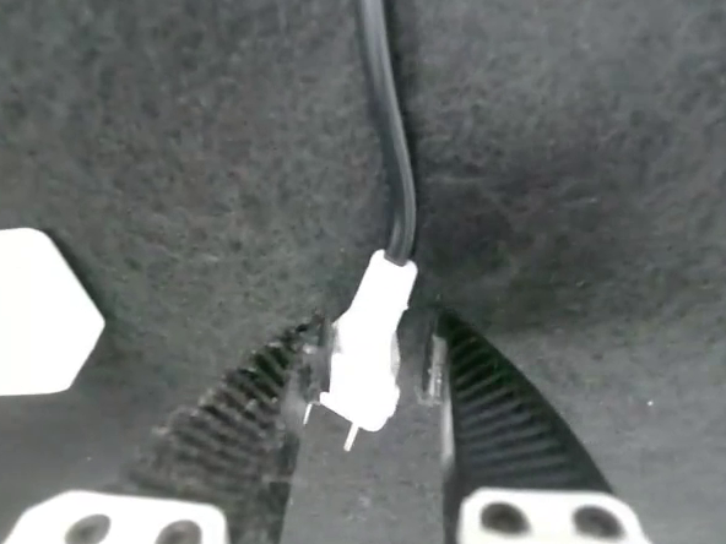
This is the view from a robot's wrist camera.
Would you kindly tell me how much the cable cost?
I'm sorry, but the photo can't tell me what the cable cost.
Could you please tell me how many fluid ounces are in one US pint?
There are 16 US fluid ounces in one US pint.
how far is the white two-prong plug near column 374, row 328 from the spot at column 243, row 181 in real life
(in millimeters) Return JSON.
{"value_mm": 41}
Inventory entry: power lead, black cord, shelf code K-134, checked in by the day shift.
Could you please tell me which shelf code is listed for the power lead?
The shelf code listed for the power lead is K-134.
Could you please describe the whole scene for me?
A dark cable with a white two-prong plug on its end lies on a mottled dark grey surface, with the plug between two black ribbed gripper fingers. The fingers have white mounts with round holes at the bottom of the view. A plain white angular object is partly visible at the left edge.
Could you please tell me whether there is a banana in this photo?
No, there isn't.
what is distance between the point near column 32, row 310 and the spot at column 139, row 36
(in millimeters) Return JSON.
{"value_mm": 72}
